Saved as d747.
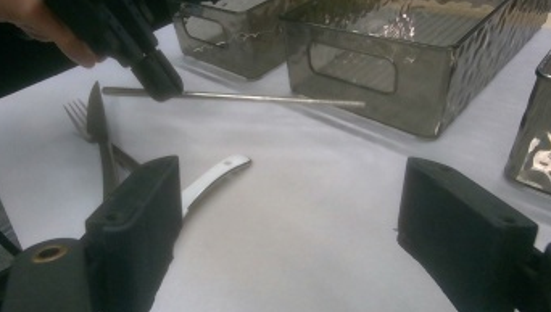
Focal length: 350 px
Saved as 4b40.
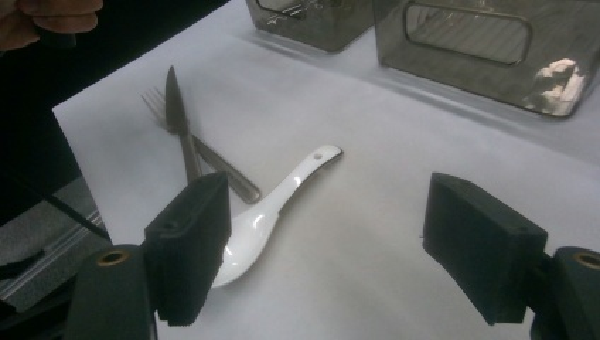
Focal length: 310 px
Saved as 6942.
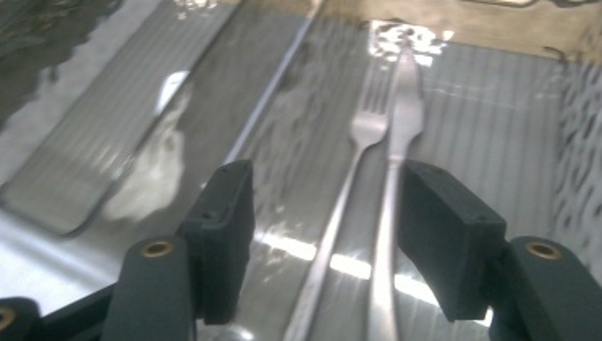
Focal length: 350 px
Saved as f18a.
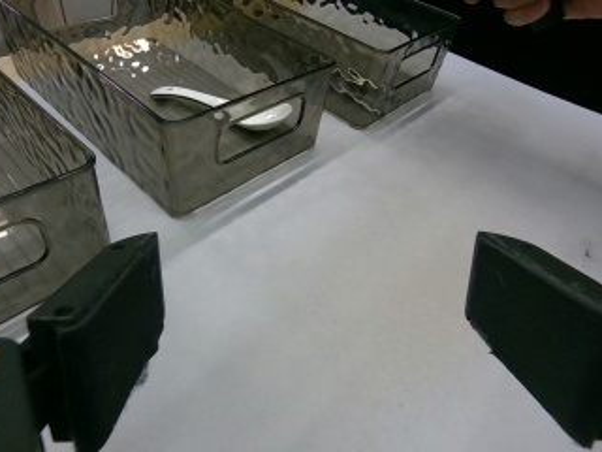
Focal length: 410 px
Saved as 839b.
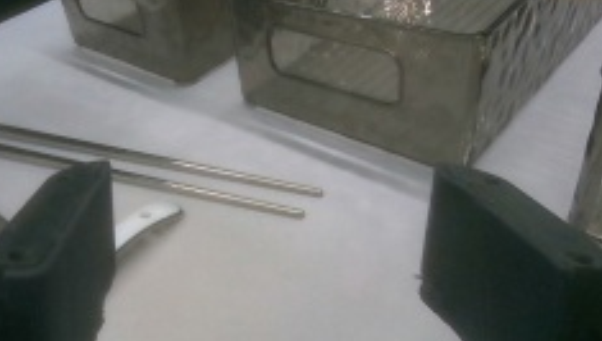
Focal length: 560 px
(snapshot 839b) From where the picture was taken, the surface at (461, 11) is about 440 mm away.
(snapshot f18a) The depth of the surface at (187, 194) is 267 mm.
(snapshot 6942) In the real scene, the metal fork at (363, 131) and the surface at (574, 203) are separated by 121 mm, point to point.
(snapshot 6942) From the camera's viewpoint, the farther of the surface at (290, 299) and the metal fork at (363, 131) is the metal fork at (363, 131).
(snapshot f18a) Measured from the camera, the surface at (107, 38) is 415 mm away.
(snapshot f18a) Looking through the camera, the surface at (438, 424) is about 210 mm away.
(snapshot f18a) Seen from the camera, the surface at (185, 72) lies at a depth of 414 mm.
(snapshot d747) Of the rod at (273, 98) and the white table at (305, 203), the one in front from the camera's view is the white table.
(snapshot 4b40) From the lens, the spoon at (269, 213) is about 202 mm away.
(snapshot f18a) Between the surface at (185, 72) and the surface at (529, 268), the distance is 407 mm.
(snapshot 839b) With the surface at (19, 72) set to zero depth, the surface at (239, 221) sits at -150 mm.
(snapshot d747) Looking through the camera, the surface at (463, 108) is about 291 mm away.
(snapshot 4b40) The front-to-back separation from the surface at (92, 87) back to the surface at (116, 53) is 543 mm.
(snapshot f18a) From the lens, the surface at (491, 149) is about 405 mm away.
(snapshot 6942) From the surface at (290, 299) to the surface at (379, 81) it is 163 mm.
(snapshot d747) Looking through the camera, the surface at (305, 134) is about 304 mm away.
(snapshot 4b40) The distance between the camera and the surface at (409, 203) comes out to 188 mm.
